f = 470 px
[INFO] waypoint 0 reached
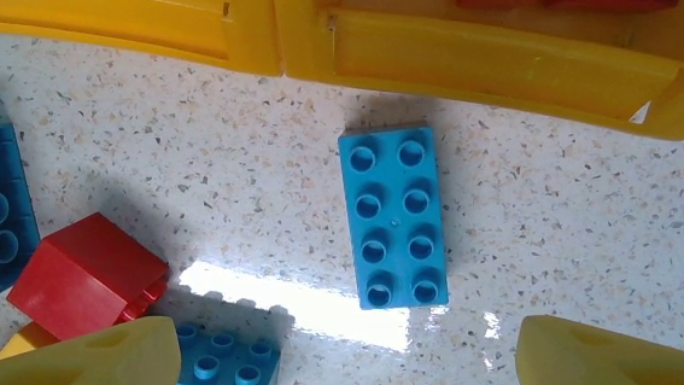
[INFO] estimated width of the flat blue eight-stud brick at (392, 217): 0.03 m
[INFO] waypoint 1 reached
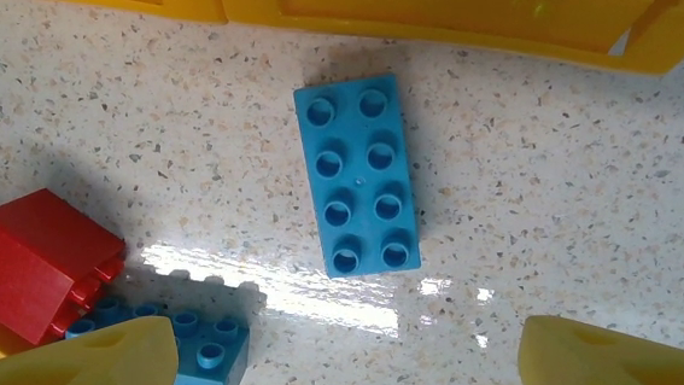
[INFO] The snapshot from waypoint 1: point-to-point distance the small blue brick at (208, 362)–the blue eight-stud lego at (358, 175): 0.08 m
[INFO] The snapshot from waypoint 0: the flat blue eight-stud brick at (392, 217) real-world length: 0.06 m
